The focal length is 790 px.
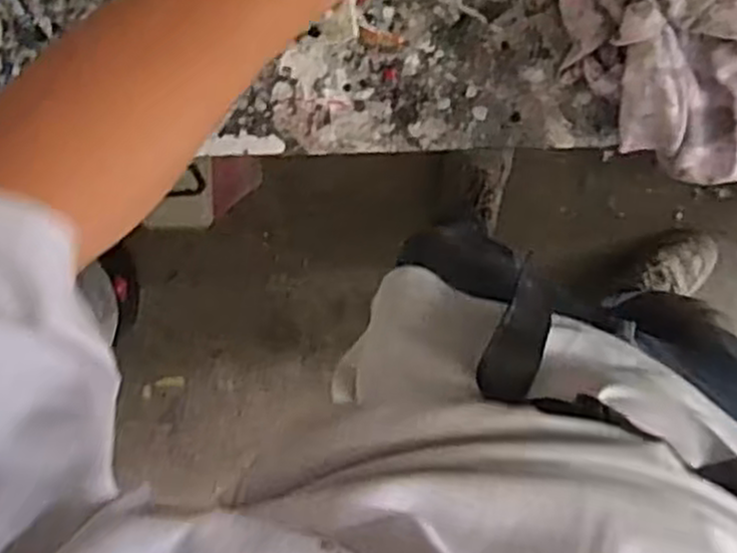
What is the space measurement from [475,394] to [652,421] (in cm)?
9.4

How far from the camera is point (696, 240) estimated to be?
4.239 ft

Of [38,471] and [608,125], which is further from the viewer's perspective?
[608,125]

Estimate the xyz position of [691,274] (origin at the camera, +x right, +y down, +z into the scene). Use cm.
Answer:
(52.3, -1.2, 128.8)

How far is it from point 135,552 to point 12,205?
0.15 m

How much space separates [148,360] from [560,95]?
1037mm

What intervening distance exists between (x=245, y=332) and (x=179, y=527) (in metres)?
1.21

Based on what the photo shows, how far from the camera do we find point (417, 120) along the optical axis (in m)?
0.62

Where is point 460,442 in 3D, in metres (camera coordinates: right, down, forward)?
(0.041, 0.070, 0.371)

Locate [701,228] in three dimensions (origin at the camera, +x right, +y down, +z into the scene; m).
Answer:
(0.555, -0.088, 1.310)

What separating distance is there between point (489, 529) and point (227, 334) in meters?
1.16

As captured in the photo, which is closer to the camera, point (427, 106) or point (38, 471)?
point (38, 471)

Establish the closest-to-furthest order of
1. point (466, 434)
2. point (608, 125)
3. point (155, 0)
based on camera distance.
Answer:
point (155, 0)
point (466, 434)
point (608, 125)

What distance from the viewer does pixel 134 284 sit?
138.9 centimetres

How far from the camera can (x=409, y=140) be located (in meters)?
0.63

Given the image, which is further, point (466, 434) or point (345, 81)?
point (345, 81)

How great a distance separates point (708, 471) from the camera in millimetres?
438

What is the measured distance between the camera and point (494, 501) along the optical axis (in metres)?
0.34

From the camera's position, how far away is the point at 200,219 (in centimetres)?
111.2

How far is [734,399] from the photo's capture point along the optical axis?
0.62 meters

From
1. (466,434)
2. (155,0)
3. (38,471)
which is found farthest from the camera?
(466,434)

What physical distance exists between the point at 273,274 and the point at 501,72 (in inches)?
34.45

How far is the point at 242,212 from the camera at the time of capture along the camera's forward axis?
1381 mm
